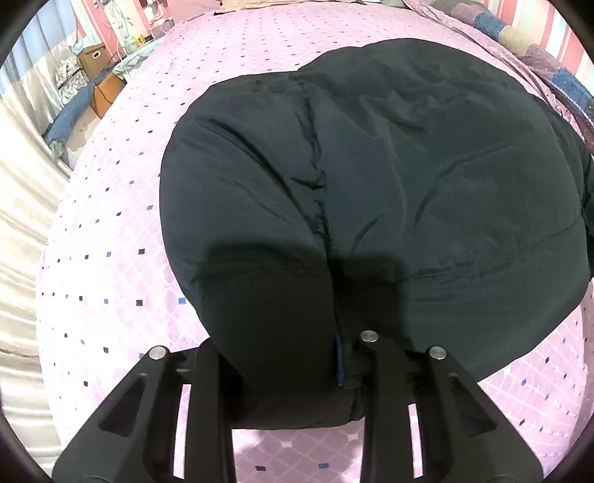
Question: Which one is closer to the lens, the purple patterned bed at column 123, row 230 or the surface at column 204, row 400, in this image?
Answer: Should be the surface at column 204, row 400.

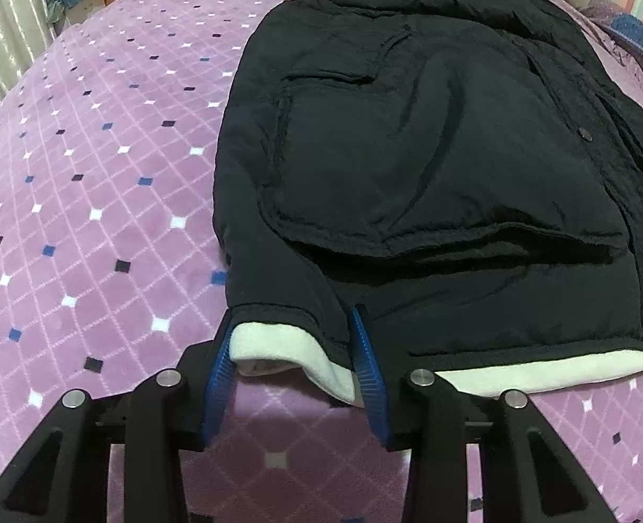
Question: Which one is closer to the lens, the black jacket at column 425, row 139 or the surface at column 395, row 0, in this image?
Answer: Should be the black jacket at column 425, row 139.

